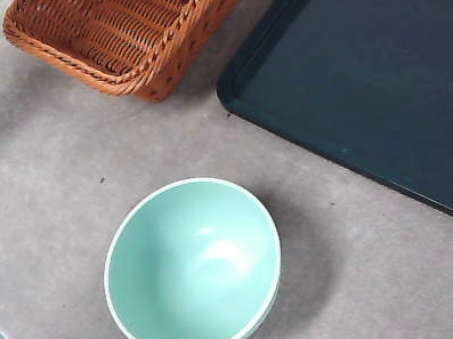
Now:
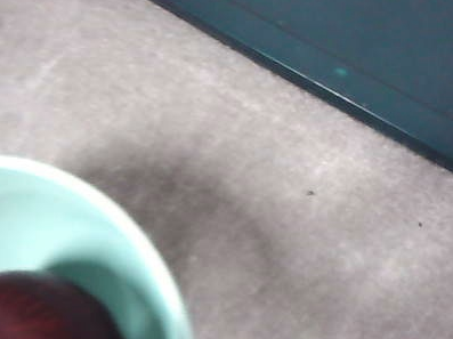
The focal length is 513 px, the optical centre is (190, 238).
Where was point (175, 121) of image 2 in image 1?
[268, 176]
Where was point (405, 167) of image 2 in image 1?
[376, 190]
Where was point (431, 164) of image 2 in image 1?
[388, 189]
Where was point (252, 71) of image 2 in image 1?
[305, 153]
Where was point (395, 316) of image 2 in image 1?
[372, 255]
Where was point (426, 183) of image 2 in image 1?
[386, 197]
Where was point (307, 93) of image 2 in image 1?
[330, 160]
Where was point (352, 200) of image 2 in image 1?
[351, 205]
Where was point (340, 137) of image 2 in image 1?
[346, 179]
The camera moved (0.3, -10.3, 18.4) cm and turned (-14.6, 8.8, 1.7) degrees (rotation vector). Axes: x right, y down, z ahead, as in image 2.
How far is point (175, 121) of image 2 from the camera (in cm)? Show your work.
Same point in image 1: (268, 176)
Lens distortion: small
Corrected for the turn = (268, 176) rotated by (14.6, -8.8, -1.7) degrees = (187, 36)
Disparity in y = 36 − 121 = -85 px
Pixels from centre = 36 − 238 = -202 px
Depth = (focal length × move down − pixels from centre × move ahead) ÷ disparity = (513 × (-10.3) − (-202) × 18.4) ÷ (-85) = (-5283.9 − (-3716.8)) ÷ (-85) = -1567.1 ÷ (-85) = 18.4 cm
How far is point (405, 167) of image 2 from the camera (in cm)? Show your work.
Same point in image 1: (376, 190)
Lens distortion: small
Corrected for the turn = (376, 190) rotated by (14.6, -8.8, -1.7) degrees = (295, 52)
Disparity in y = 52 − 167 = -115 px
Pixels from centre = 52 − 238 = -186 px
Depth = (focal length × move down − pixels from centre × move ahead) ÷ disparity = (513 × (-10.3) − (-186) × 18.4) ÷ (-115) = (-5283.9 − (-3422.4)) ÷ (-115) = -1861.5 ÷ (-115) = 16.2 cm
